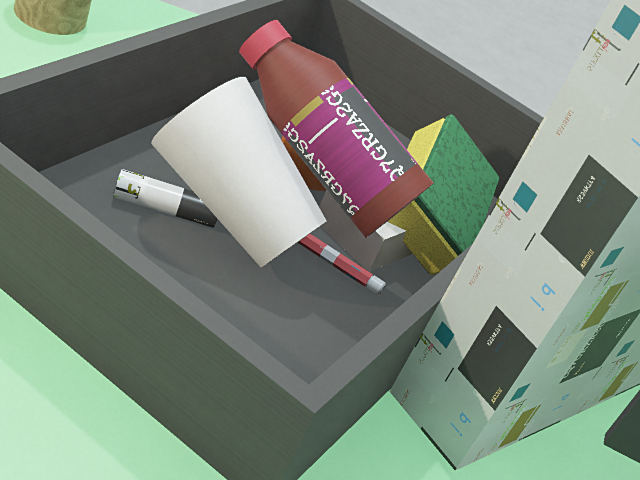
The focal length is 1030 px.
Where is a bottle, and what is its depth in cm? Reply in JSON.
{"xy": [334, 129], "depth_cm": 58.9}
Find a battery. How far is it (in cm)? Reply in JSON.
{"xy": [163, 198], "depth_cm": 62.8}
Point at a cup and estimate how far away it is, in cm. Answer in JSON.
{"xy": [241, 170], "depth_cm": 58.8}
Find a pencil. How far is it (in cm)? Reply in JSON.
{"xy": [343, 264], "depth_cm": 65.1}
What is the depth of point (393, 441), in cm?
56.3
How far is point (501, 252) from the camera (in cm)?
50.9
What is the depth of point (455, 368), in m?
0.547
